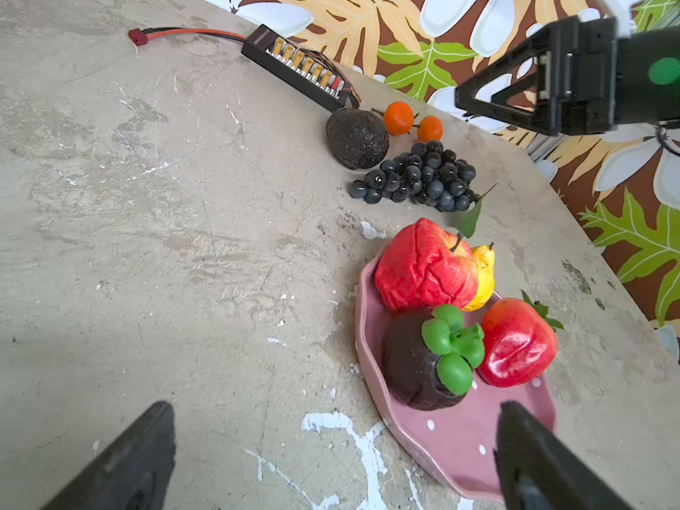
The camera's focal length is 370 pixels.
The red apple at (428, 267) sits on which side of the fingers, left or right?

Right.

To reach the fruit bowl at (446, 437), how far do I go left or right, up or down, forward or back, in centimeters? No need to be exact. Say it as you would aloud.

Eight centimetres right, then fifteen centimetres down, then ten centimetres forward.

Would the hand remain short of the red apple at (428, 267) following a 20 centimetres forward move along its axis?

No.

